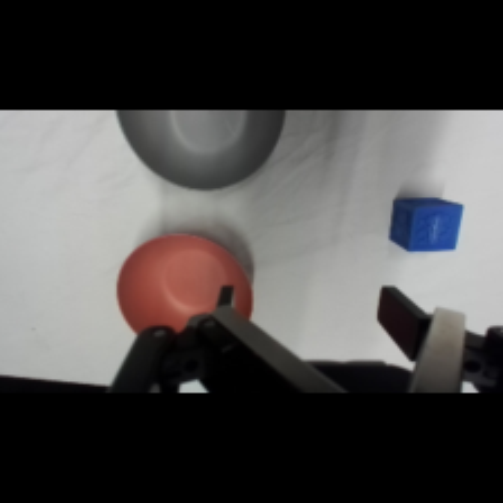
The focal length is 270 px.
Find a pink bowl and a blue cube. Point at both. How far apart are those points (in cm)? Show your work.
Pink bowl: at (180, 281), depth ≈ 40.0 cm
Blue cube: at (425, 223), depth ≈ 31.2 cm
Offset across the image ≈ 31.4 cm
Depth offset = 40.0 - 31.2 = 8.8 cm
Straight-line distance = √(offset across the image² + depth offset²) = √(31.4² + 8.8²) = 32.6 cm
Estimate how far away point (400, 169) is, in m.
0.344
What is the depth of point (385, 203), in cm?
35.8
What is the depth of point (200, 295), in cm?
40.6
